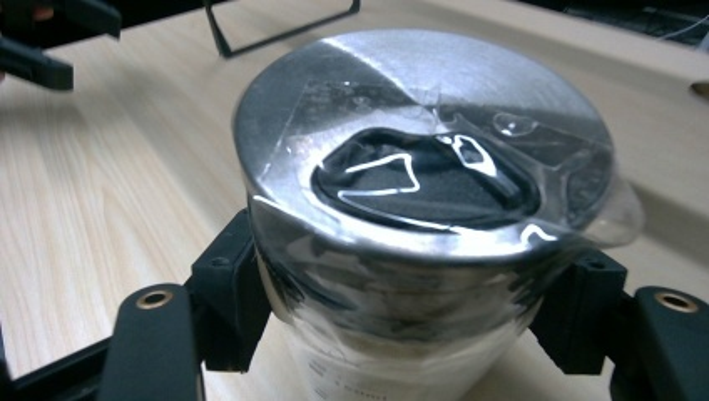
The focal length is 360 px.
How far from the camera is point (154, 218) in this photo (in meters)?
0.244

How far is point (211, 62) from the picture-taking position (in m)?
0.415

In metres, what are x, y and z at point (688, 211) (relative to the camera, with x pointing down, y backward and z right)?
(0.007, -0.224, 0.208)

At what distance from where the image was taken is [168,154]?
0.295 meters

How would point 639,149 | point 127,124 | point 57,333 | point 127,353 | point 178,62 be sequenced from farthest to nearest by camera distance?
point 178,62, point 127,124, point 639,149, point 57,333, point 127,353

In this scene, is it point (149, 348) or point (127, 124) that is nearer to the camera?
point (149, 348)

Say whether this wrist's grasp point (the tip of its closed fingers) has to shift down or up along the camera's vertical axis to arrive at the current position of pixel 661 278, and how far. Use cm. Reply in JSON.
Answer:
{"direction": "down", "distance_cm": 3.5}

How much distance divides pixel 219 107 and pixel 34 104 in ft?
0.661

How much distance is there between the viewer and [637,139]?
27.7cm

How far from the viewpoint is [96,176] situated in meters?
0.280

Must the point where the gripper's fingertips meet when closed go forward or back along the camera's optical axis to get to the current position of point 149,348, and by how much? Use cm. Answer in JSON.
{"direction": "back", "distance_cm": 5.8}

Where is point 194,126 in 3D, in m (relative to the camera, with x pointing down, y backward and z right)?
(-0.066, -0.323, -0.141)

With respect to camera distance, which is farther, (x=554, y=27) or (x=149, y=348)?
(x=554, y=27)

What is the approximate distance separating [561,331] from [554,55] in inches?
15.55

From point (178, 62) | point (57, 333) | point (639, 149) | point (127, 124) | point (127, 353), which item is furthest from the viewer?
point (178, 62)

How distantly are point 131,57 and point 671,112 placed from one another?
0.560 metres

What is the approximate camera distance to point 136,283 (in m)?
0.208

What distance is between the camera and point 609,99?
319 millimetres

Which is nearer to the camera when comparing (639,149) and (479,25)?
(639,149)

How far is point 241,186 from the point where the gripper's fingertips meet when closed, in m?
0.176

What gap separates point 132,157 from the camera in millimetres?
294

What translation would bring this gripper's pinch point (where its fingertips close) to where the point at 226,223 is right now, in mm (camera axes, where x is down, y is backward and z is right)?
(8, -125, -92)

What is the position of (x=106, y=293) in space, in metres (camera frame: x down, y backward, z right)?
(0.053, -0.204, -0.140)

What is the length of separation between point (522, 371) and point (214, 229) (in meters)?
0.189

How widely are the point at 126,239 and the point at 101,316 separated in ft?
0.177

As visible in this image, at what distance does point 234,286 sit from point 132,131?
0.315 m

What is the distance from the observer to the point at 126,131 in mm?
322
